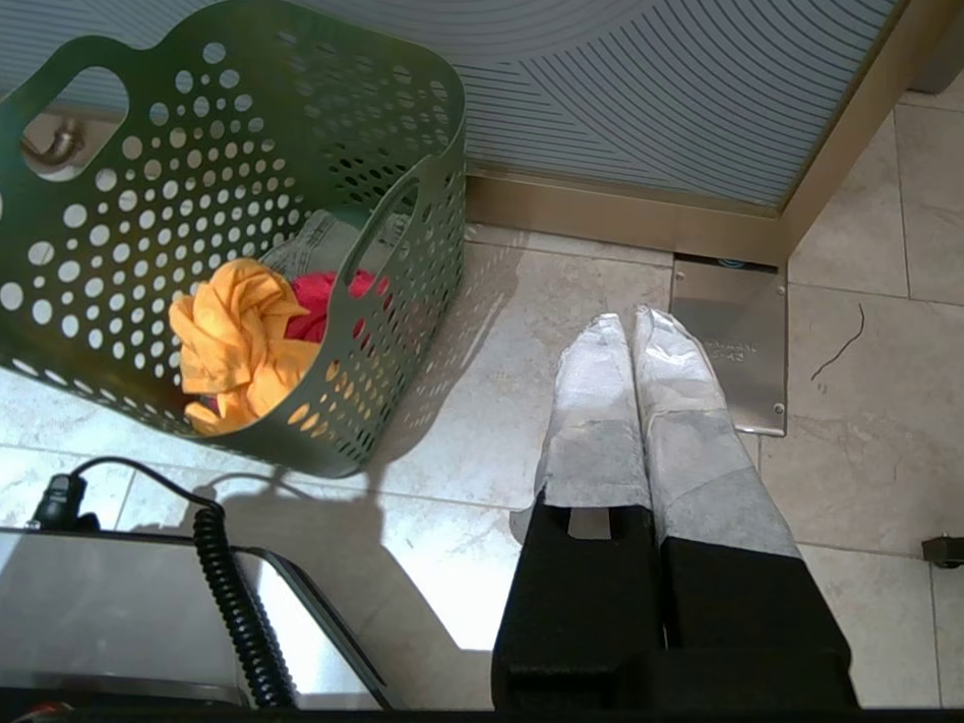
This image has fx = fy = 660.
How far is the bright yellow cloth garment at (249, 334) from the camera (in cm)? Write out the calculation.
Real span ~ 14.1 cm
Edges: (181, 382), (297, 302)
Span in pixels = sqrt((297 - 181)**2 + (382 - 302)**2) = 141 px
Depth = focal length * real span / span in pixels = 660 * 14.1 / 141 = 66.0 cm
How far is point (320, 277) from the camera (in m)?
0.729
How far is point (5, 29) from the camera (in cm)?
68.5
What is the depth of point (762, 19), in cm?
55.0
